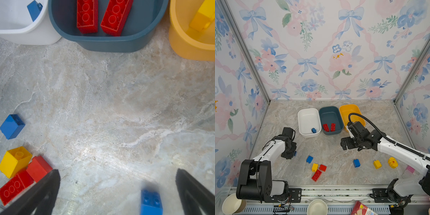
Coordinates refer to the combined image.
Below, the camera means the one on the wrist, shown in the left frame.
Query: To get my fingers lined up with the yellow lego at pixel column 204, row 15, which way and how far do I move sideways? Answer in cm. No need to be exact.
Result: I'd say 12 cm right.
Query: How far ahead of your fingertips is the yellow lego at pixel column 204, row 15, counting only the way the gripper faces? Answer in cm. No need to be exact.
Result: Approx. 13 cm.
